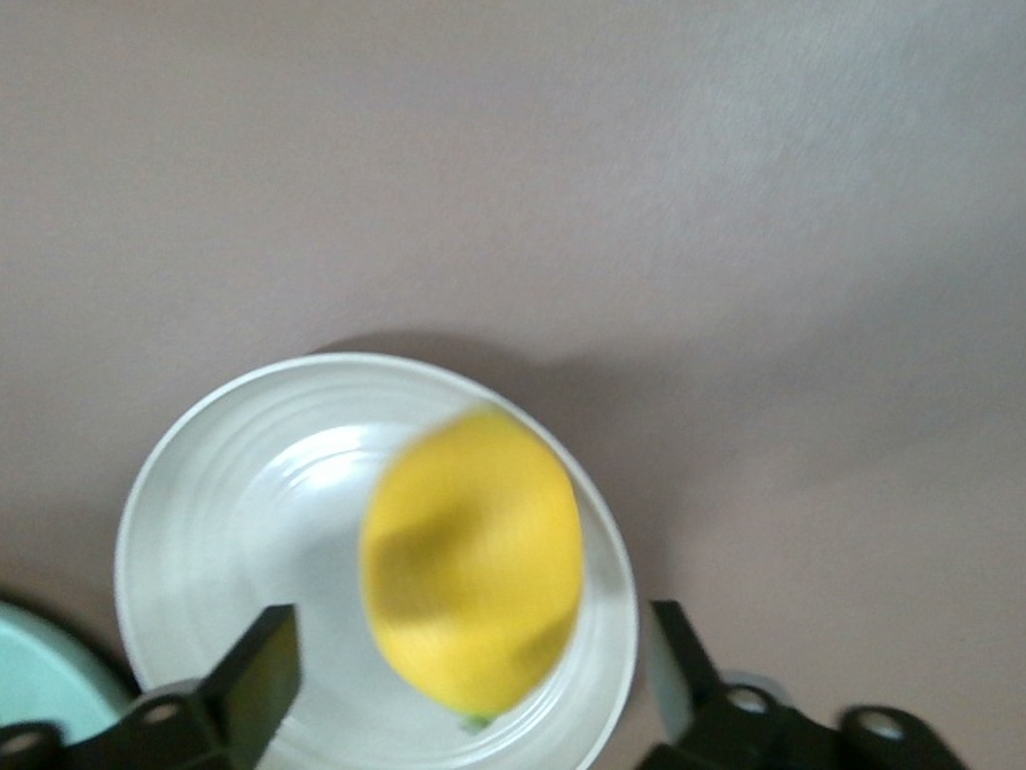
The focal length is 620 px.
Query: Can you tell whether the lemon near (472, 544) is broader than 20 centimetres? (yes/no)
Result: no
